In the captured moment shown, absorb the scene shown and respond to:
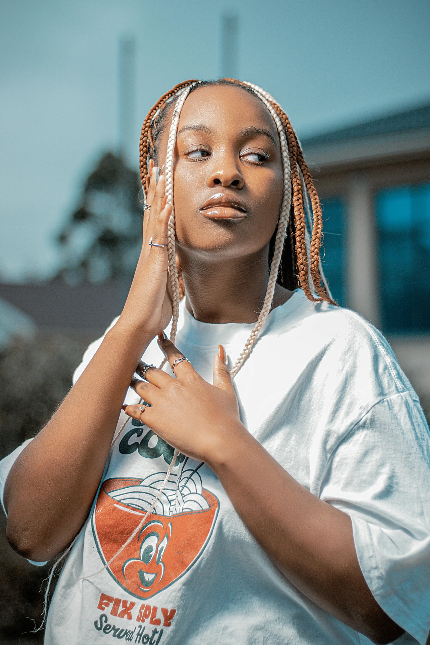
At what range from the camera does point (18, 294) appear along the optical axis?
17310 millimetres

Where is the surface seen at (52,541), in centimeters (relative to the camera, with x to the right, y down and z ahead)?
(-40, 53, 146)

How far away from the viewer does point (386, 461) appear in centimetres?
123

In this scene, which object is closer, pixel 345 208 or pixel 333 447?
pixel 333 447

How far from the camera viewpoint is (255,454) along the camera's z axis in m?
1.25

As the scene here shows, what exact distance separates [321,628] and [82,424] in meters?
0.70

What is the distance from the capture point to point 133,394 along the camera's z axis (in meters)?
1.61

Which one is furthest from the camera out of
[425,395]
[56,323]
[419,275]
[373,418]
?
[56,323]

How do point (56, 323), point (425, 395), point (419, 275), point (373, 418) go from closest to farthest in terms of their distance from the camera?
point (373, 418) → point (425, 395) → point (419, 275) → point (56, 323)

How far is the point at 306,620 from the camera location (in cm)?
128

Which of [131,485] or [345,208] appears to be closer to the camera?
[131,485]

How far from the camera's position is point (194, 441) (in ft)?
4.27

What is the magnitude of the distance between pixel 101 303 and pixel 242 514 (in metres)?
17.1

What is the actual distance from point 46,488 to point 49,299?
660 inches

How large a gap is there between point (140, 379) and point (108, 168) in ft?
95.7

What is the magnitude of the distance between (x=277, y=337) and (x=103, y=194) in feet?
97.0

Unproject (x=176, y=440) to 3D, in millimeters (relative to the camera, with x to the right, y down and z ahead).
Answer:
(-85, 264, 1333)

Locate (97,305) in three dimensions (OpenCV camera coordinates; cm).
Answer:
(-351, -51, 1784)

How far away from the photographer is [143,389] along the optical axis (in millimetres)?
1466

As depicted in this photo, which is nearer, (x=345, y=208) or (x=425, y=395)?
(x=425, y=395)

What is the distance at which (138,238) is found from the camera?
1966cm

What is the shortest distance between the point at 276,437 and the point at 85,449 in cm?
45

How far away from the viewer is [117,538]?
4.65ft
